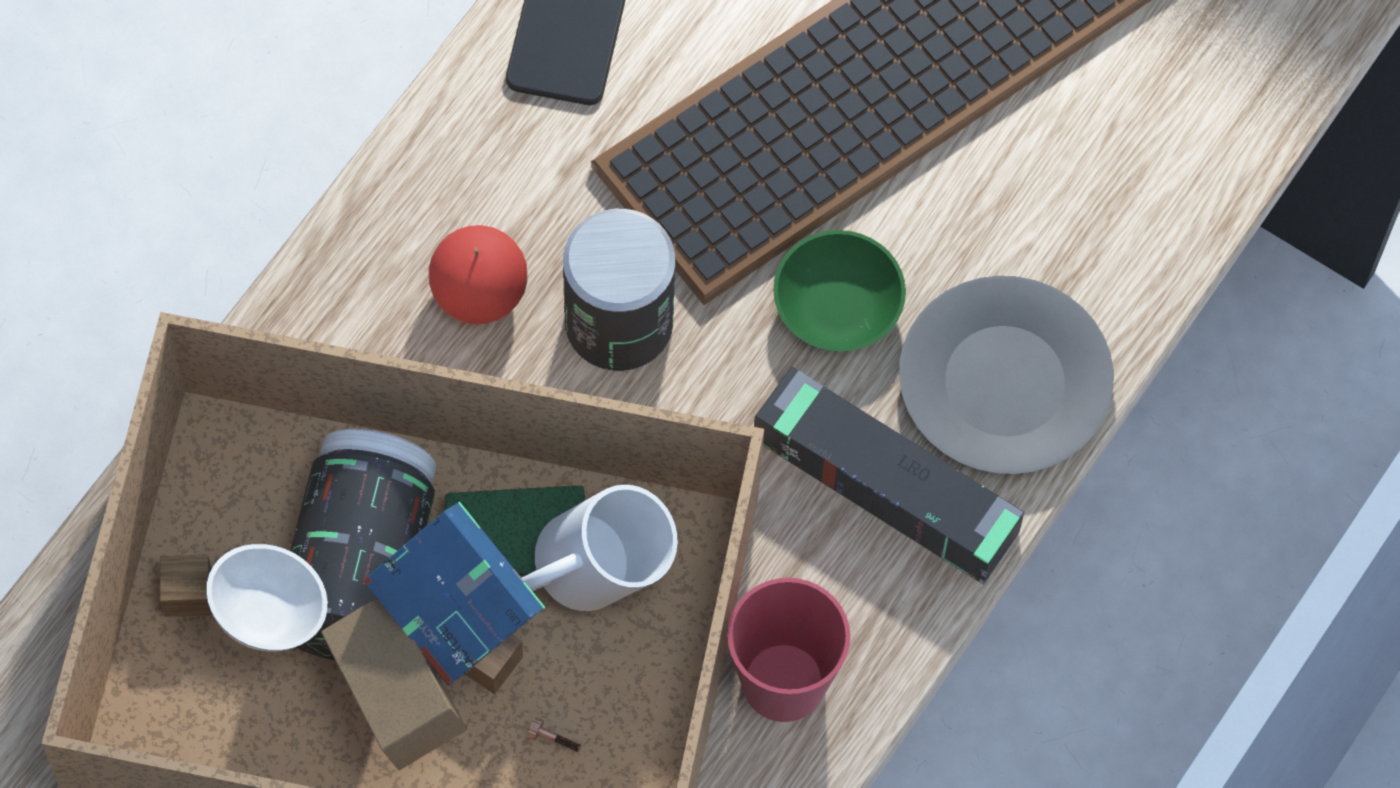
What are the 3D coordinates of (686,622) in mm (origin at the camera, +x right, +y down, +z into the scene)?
(-9, 151, 2813)

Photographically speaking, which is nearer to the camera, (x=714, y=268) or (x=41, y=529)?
(x=714, y=268)

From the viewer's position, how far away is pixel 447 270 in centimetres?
284.9

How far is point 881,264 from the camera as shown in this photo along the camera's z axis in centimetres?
290.0

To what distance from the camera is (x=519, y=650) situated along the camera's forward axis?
2.781 metres

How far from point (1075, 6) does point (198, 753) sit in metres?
0.803

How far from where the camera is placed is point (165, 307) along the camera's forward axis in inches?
149.47

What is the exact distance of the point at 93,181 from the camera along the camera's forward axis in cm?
384.3

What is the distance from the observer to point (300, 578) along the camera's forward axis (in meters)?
2.731

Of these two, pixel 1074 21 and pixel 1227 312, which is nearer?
pixel 1074 21

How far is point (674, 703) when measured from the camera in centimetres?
279.1

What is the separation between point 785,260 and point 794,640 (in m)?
0.269

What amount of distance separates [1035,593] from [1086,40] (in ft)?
2.771

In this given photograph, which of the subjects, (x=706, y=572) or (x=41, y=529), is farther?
(x=41, y=529)

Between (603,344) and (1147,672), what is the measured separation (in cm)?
99.3

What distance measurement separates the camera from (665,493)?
112.12 inches

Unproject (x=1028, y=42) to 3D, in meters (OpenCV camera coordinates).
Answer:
(0.229, -0.245, 2.966)
